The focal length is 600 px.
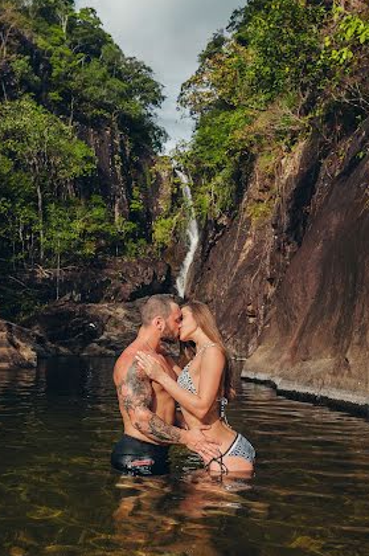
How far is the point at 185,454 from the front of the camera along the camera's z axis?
24.7 feet

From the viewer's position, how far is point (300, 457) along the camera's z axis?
738cm

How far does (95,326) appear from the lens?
3660cm

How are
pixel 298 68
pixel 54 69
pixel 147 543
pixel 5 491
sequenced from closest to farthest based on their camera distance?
pixel 147 543, pixel 5 491, pixel 298 68, pixel 54 69

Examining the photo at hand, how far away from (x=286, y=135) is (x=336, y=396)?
16.4 metres

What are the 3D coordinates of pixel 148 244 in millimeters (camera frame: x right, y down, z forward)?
(-3398, -3224, 56861)

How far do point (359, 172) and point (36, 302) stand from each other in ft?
90.4

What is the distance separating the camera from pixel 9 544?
3.89 metres

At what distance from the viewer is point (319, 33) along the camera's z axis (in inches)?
678

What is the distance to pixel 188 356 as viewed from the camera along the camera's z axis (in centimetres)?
616

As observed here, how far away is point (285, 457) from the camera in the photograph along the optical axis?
289 inches

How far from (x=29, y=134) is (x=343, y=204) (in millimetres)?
34190

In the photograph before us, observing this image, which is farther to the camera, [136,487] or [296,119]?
[296,119]

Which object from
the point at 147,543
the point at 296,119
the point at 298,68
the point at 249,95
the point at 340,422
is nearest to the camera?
the point at 147,543

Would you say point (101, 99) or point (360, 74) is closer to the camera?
point (360, 74)

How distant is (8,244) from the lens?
4341 cm

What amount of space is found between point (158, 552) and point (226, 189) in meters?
31.7

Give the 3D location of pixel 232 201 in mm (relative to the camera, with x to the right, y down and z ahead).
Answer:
(2753, -4415, 34643)

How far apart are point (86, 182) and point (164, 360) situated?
49486mm

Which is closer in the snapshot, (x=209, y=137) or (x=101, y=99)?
(x=209, y=137)

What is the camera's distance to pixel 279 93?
2386 cm

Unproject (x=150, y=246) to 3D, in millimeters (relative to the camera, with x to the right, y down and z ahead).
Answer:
(-3165, -2876, 55013)

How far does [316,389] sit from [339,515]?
877cm
